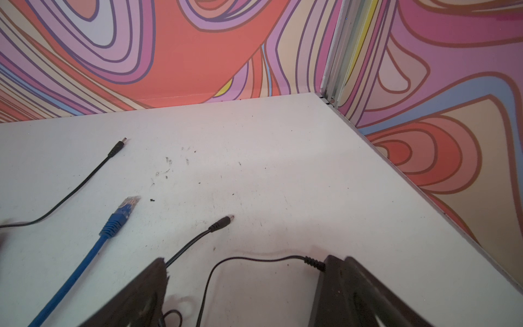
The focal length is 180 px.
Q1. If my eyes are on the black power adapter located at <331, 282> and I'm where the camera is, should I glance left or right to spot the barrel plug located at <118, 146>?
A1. Left.

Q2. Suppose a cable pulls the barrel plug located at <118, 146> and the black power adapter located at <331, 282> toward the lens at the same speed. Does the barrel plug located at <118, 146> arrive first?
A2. No.

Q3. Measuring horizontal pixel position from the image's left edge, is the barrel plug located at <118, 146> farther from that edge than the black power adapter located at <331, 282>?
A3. No.

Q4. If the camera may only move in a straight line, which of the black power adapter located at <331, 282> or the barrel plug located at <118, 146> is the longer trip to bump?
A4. The barrel plug.

